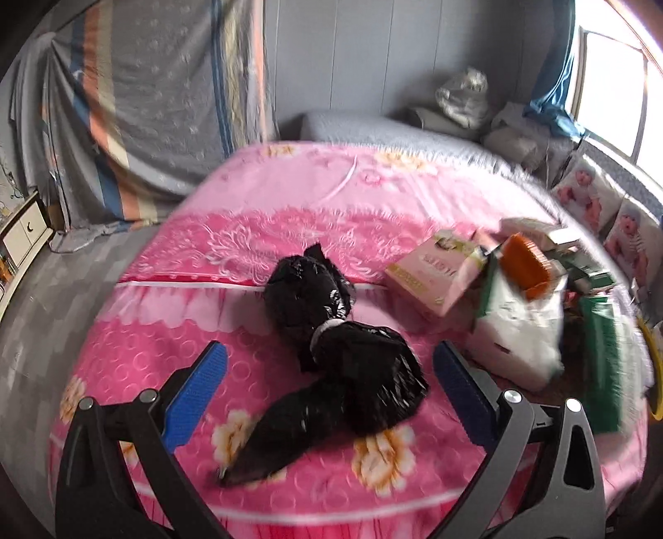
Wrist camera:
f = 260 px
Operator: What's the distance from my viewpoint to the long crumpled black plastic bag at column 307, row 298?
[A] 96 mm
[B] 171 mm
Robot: [B] 171 mm
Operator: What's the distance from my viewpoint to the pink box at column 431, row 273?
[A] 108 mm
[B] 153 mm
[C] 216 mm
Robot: [C] 216 mm
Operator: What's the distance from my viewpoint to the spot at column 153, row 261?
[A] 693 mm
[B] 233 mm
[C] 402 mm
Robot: [B] 233 mm
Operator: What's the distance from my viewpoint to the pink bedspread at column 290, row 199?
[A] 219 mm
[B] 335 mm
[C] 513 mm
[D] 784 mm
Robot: [B] 335 mm
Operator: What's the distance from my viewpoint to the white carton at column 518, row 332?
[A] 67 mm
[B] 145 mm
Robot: [B] 145 mm
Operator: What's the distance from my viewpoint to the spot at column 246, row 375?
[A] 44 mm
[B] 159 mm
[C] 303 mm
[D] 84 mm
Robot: [B] 159 mm
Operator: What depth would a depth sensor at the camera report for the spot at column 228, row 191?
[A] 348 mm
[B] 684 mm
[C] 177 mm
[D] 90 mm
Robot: [A] 348 mm
